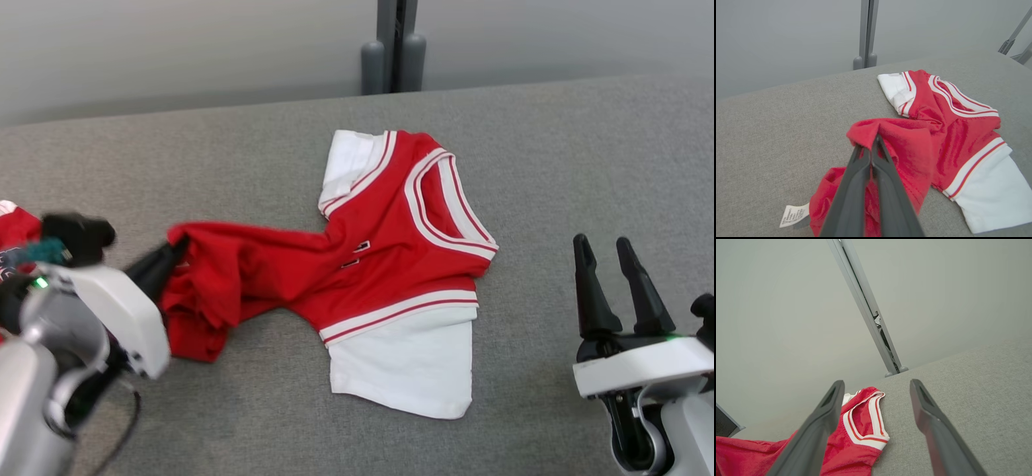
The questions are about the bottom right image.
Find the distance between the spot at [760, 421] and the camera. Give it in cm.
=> 89.0
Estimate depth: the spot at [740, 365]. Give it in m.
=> 0.752
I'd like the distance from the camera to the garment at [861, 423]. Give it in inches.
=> 11.0
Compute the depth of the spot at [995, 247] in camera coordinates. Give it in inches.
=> 19.5
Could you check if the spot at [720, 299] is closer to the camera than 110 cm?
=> Yes
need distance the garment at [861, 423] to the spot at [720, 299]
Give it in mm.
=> 769
